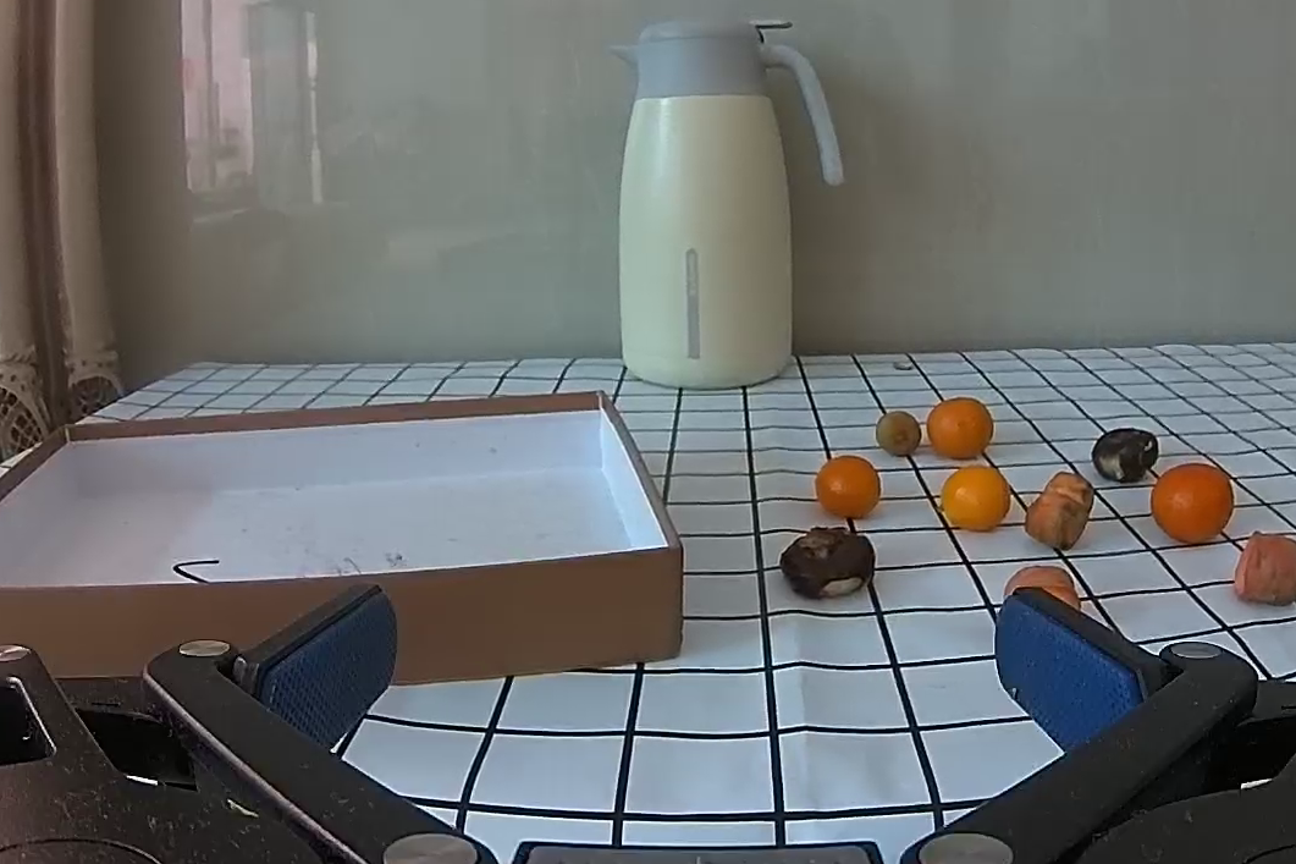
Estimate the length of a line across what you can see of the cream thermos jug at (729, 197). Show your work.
True span: about 27.1 cm
Edge pixels: (725, 23), (735, 385)
Apparent span = sqrt((735 - 725)^2 + (385 - 23)^2) = 362 px
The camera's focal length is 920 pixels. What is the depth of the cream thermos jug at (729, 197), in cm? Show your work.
Depth = focal length * true span / apparent span = 920 * 27.1 / 362 = 68.9 cm
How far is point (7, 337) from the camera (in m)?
0.668
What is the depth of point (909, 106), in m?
0.756
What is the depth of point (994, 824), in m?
0.064
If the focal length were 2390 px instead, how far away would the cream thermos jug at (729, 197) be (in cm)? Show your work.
Depth = focal length * true span / apparent span = 2390 * 27.1 / 362 = 178.9 cm
